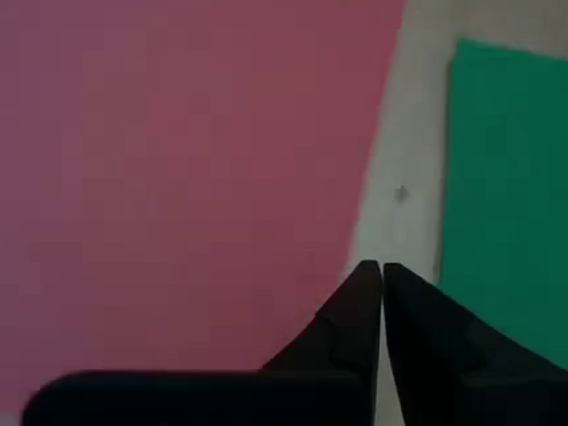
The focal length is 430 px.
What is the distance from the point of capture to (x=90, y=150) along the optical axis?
16.7cm

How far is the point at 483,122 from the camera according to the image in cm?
17.2

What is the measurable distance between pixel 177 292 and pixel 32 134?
0.079 meters

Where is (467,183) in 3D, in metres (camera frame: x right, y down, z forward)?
(0.074, -0.012, 0.165)

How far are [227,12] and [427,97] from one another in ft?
0.297

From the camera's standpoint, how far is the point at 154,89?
0.173 m

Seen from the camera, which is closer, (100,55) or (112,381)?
(112,381)

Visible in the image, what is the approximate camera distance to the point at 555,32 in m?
0.184

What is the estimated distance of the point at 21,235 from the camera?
0.160 metres

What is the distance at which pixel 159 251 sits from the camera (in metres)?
0.158

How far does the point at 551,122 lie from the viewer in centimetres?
17.2

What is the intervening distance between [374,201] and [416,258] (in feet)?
0.087

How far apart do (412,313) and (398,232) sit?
8.7cm

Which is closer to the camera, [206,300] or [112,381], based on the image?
[112,381]

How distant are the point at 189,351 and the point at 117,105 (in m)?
0.095

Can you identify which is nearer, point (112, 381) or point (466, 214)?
point (112, 381)

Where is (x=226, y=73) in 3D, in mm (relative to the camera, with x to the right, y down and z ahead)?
(-22, -55, 174)

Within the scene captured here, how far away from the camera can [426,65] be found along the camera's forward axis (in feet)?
0.585

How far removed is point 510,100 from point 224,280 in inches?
5.53

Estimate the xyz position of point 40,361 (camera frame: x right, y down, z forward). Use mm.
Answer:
(-78, 48, 150)

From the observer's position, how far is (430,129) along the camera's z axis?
0.560 ft
